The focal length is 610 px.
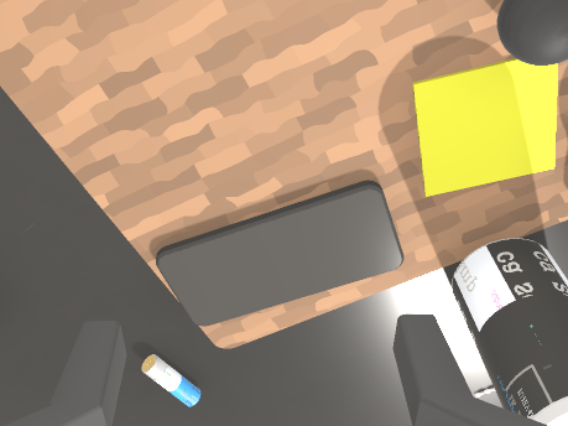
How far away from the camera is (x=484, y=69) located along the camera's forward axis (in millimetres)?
323

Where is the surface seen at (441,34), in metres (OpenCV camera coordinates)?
(0.080, -0.091, 0.312)

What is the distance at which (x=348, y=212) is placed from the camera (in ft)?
1.199

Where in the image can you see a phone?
(284,254)

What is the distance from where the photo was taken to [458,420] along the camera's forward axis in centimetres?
10.3

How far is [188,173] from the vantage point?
35.0 centimetres

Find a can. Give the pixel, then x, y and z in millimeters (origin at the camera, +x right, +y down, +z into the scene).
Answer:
(547, 347), at (136, 69, 327)

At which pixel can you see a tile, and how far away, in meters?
(486, 124), 0.344 meters

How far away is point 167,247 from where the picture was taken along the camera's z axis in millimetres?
377

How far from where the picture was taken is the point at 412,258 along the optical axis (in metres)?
0.403

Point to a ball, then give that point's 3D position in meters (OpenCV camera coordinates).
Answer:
(547, 19), at (0.116, -0.085, 0.270)

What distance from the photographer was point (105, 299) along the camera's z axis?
40.4 centimetres

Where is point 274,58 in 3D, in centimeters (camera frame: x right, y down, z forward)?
(-0.5, -8.0, 31.2)

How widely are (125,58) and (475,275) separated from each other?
0.802ft

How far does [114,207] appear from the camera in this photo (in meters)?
0.360

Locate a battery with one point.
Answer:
(171, 380)
